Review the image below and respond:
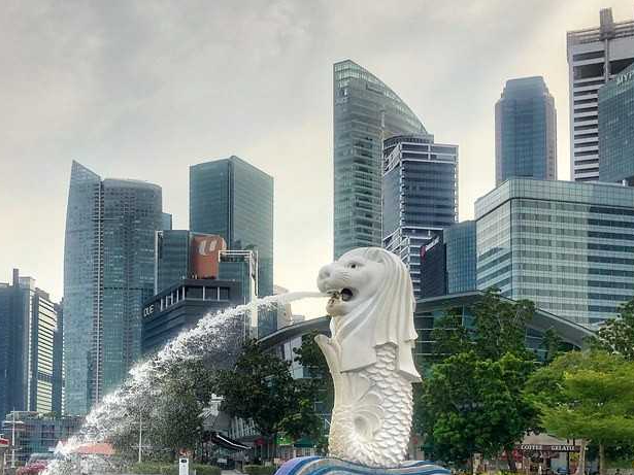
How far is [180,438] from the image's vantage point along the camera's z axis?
6062 centimetres

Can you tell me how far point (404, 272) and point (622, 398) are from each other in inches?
774

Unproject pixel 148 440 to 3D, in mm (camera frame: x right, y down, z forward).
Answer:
(-11238, 13604, 63753)

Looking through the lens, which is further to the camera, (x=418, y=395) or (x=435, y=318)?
(x=435, y=318)

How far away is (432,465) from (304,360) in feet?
124

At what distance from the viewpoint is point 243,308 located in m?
31.6

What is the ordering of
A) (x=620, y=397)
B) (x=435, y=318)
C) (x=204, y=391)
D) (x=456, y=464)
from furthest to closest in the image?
(x=435, y=318)
(x=204, y=391)
(x=456, y=464)
(x=620, y=397)

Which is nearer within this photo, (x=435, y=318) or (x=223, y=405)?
(x=223, y=405)

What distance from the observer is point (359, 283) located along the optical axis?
2465cm

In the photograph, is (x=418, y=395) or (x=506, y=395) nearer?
(x=506, y=395)

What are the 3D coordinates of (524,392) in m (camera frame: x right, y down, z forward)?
(9.37, 7.04, 44.35)

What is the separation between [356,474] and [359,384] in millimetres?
2529

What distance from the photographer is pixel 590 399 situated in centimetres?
4098

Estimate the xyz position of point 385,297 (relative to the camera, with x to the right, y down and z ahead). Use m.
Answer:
(1.70, 1.51, 24.46)

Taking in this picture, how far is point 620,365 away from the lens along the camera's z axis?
137ft

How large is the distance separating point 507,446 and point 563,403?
492 cm

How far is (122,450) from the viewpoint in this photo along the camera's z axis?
216ft

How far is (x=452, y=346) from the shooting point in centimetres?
5158

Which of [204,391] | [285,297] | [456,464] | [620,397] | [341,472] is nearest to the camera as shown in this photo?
[341,472]

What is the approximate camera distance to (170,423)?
61.0 meters

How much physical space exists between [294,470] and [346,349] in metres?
3.38

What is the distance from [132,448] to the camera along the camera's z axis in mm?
65297

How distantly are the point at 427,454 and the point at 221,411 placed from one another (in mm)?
16395
